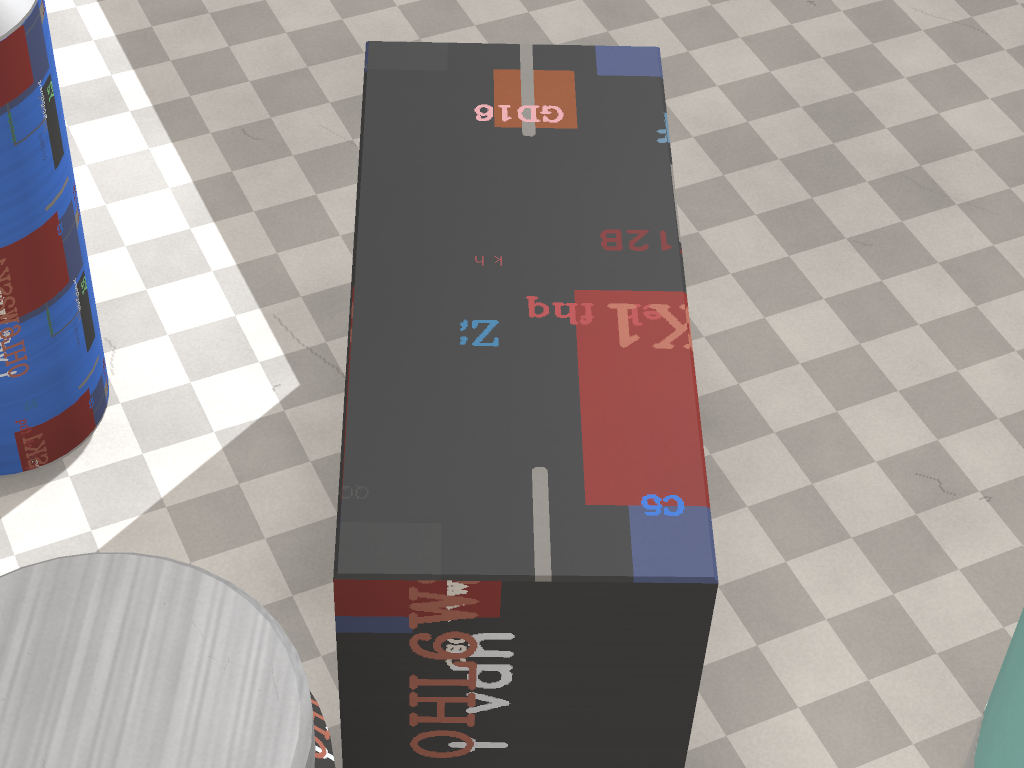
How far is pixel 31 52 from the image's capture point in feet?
1.331

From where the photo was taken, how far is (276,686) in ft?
1.063

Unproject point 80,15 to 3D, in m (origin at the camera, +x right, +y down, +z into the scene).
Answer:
(-0.137, -0.117, 0.615)

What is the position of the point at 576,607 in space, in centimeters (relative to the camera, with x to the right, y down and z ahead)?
(1.2, 4.1, 35.4)

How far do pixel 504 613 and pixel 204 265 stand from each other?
21.5 centimetres

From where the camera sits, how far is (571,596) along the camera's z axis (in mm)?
352

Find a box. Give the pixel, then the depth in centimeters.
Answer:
(519, 419), 37.4 centimeters

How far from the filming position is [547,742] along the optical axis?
1.269ft

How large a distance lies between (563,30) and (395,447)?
28.2 centimetres

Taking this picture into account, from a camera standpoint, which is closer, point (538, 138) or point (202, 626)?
point (202, 626)

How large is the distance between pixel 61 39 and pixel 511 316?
0.272 m

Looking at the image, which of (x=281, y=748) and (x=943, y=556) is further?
(x=943, y=556)

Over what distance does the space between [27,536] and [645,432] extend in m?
0.176

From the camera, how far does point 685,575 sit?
35.0 centimetres

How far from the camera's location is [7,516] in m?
0.475

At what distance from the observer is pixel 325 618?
0.457 metres

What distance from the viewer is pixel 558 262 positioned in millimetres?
405

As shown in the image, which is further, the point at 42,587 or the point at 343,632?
the point at 343,632
